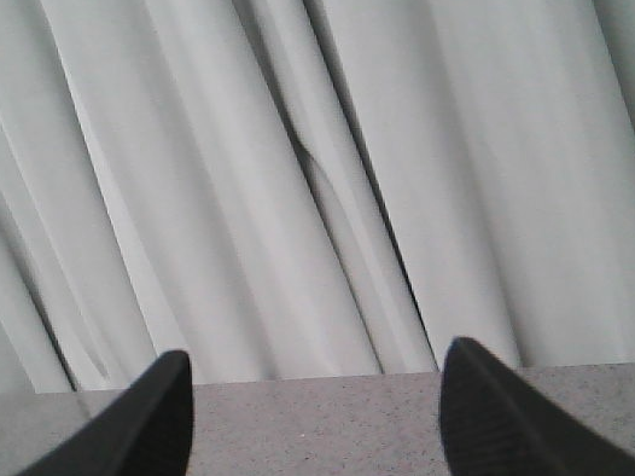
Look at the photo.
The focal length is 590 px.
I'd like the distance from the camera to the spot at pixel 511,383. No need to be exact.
9 centimetres
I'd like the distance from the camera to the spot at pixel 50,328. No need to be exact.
107 centimetres
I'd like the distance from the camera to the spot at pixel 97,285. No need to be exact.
91 centimetres
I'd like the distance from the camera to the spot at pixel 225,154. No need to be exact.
75 centimetres
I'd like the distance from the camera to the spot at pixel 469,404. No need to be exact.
10 centimetres
